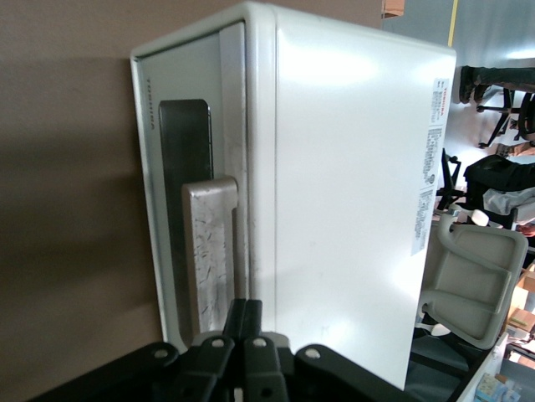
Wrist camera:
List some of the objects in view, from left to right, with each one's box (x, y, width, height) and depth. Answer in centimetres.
1. white mini fridge: [131, 3, 325, 386]; 16.9 cm
2. gray office chair: [419, 210, 108, 139]; 122.2 cm

